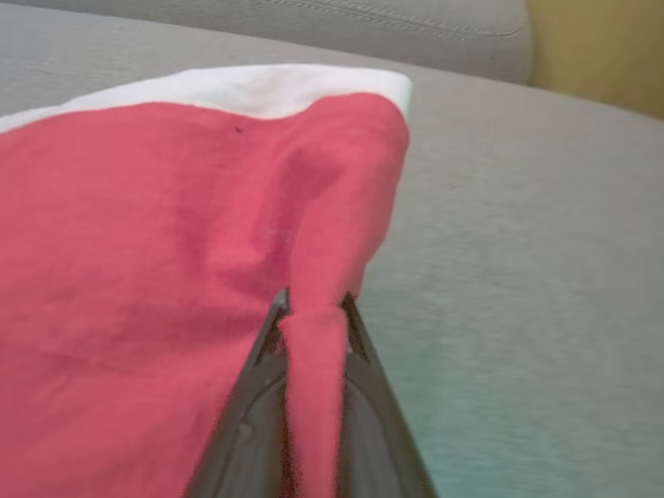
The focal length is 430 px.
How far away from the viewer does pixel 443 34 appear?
391mm

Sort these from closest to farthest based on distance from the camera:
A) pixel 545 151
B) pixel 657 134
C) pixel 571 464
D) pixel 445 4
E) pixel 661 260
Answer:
pixel 571 464, pixel 661 260, pixel 545 151, pixel 657 134, pixel 445 4

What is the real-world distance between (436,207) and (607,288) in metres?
0.075

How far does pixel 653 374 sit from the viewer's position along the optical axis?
0.158m

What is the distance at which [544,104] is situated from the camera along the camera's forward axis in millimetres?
271

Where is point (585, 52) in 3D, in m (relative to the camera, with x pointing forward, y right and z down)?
(0.429, 0.242, -0.188)

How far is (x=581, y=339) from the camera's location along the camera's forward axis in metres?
0.161

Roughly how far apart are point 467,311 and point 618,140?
0.178 m

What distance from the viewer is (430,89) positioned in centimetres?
25.3

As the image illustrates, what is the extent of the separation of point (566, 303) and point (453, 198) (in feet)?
0.200

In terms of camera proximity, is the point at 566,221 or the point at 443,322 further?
the point at 566,221

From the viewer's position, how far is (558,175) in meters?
0.221

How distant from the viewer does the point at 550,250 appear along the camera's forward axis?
18.5 cm

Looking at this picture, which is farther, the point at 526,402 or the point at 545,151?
the point at 545,151

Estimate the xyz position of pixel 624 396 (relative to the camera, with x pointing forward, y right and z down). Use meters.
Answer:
(0.150, 0.100, 0.051)

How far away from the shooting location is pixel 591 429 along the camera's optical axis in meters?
0.141

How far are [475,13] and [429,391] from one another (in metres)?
0.380

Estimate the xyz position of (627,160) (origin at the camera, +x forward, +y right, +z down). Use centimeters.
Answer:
(24.8, 16.3, -4.9)

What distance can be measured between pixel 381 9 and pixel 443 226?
0.281 meters

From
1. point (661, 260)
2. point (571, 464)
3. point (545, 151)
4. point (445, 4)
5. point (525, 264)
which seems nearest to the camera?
point (571, 464)

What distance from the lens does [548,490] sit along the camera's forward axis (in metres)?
0.127

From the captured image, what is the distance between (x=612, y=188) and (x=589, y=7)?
29.8cm

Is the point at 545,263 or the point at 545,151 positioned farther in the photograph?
the point at 545,151
